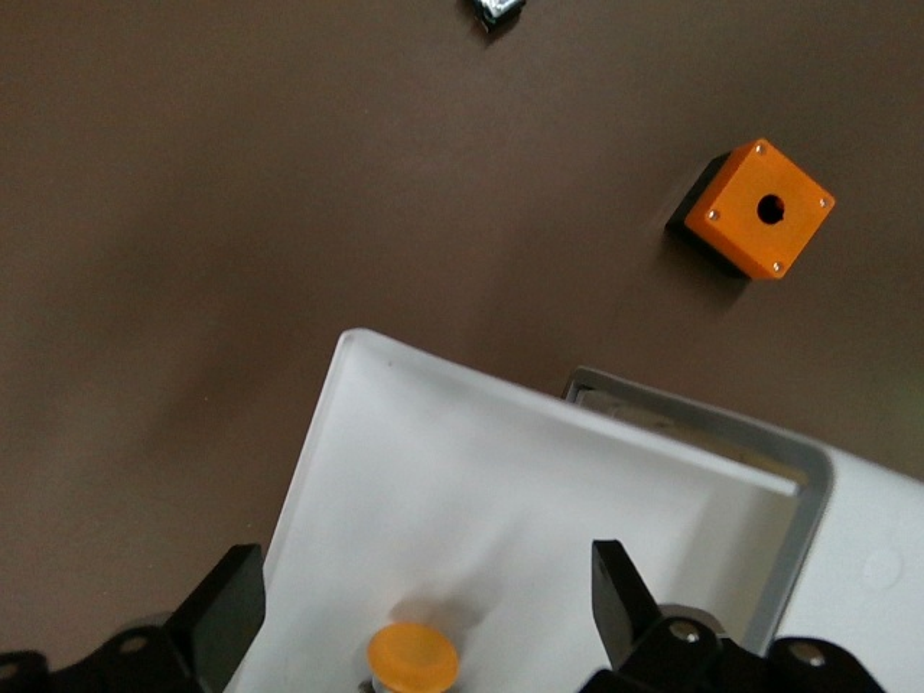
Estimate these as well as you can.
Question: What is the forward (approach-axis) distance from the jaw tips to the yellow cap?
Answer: 69 mm.

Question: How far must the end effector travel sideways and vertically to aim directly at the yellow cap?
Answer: 12 mm left, 83 mm down.

